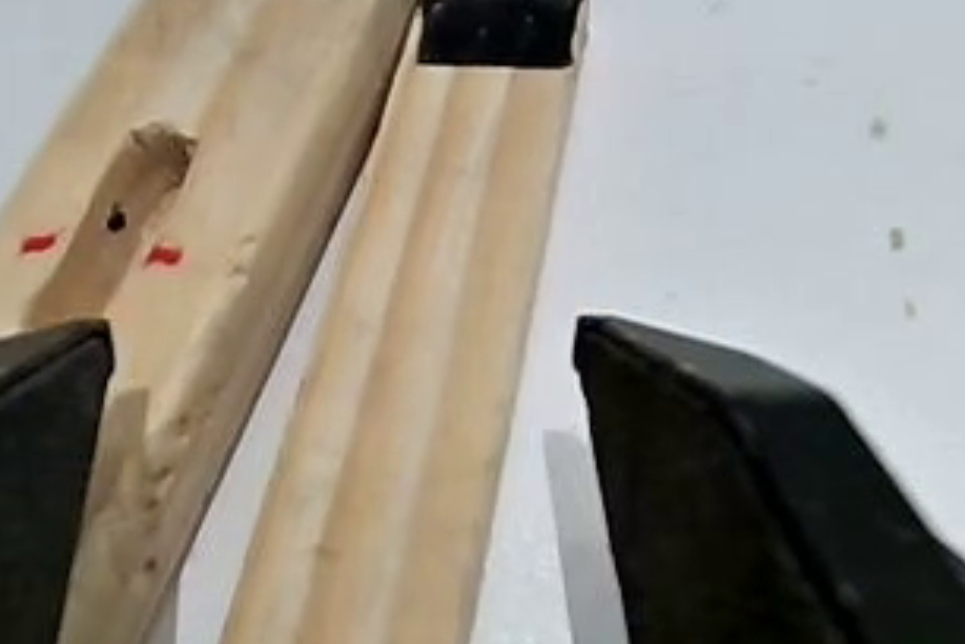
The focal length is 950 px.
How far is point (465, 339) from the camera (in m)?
0.109
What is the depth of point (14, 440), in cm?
7.7
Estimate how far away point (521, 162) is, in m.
0.122
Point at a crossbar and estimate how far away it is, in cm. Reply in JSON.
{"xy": [446, 209], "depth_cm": 11.9}
